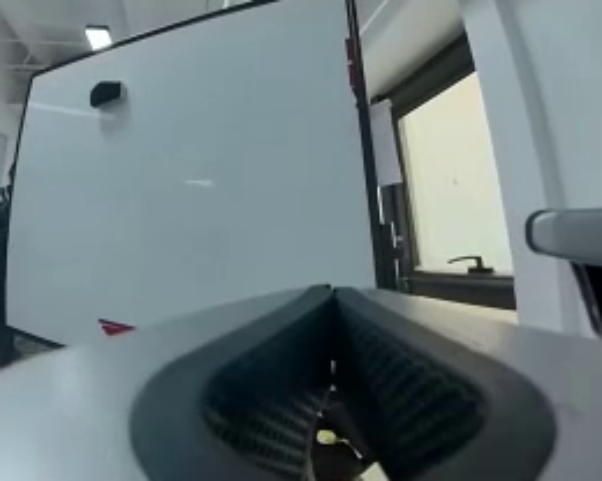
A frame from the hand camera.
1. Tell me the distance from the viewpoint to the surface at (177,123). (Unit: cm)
The depth is 81.4 centimeters.
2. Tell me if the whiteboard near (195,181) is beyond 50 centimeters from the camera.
Yes.
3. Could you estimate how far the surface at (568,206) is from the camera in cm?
57.2 centimeters.
